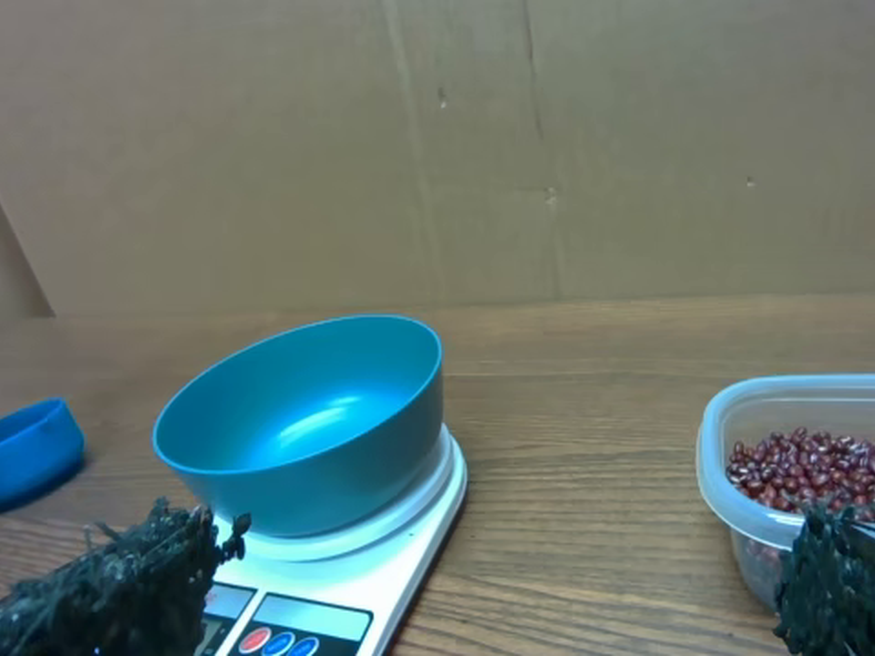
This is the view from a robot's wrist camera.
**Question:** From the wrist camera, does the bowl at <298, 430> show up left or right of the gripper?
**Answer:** left

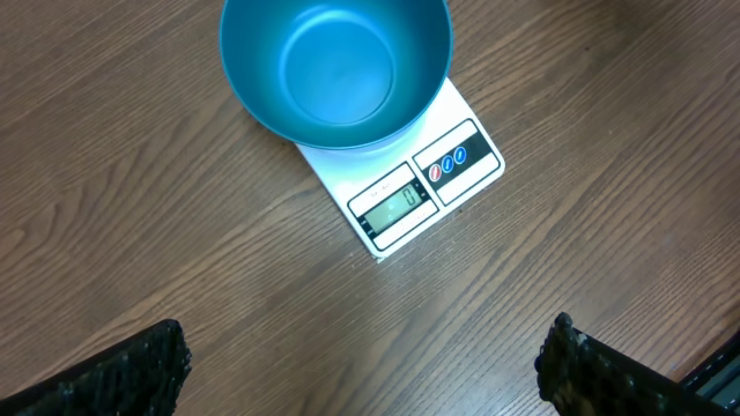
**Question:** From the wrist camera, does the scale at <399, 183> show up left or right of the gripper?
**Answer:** right

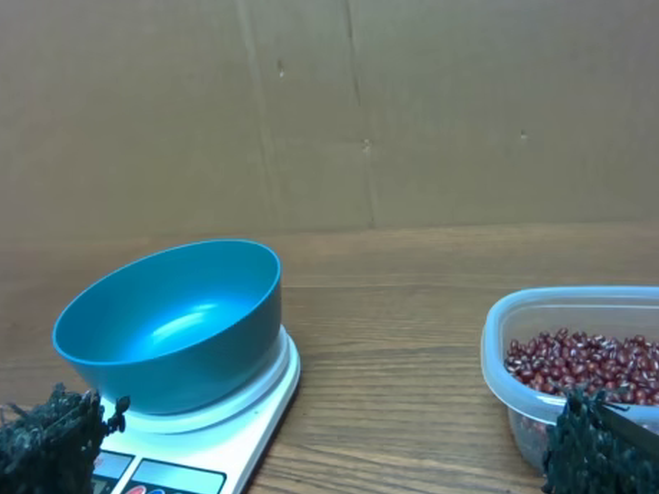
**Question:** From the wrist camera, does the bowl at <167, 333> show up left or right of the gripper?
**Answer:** left

